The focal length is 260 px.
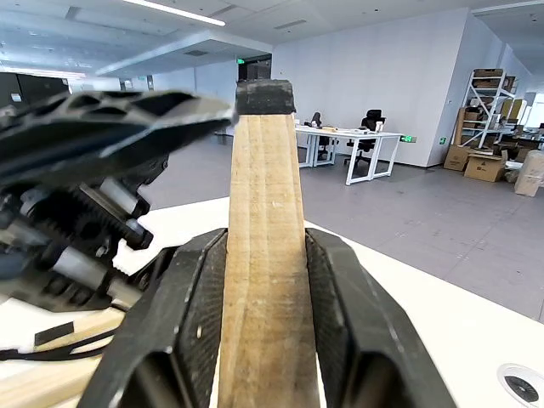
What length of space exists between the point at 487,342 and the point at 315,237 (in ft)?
1.201

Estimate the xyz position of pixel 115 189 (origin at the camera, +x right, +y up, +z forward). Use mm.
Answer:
(-81, 16, 136)

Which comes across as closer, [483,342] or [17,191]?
[17,191]

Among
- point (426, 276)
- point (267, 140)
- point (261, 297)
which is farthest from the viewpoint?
point (426, 276)

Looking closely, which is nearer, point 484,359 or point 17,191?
point 17,191

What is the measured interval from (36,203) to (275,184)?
93 millimetres

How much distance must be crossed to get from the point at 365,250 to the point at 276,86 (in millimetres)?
437

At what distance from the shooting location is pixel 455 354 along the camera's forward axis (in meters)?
0.297

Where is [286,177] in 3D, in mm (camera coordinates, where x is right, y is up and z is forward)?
(8, 19, 113)

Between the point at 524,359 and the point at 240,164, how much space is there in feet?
1.304

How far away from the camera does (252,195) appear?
0.109m

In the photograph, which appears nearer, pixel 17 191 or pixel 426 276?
pixel 17 191

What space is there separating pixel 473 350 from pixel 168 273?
38.0cm

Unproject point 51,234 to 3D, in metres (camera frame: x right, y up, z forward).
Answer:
(-0.085, -0.005, 0.101)

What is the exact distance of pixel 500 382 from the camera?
0.868 feet

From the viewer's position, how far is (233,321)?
84 mm

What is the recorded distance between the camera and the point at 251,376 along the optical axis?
7.7 centimetres

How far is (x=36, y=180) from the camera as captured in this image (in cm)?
8.4

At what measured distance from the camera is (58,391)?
236mm

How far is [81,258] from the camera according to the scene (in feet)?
0.361

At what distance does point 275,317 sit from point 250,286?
1.4 centimetres

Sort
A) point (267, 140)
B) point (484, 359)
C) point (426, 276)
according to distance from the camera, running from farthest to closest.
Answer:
point (426, 276)
point (484, 359)
point (267, 140)

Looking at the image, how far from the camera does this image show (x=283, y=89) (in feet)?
0.453
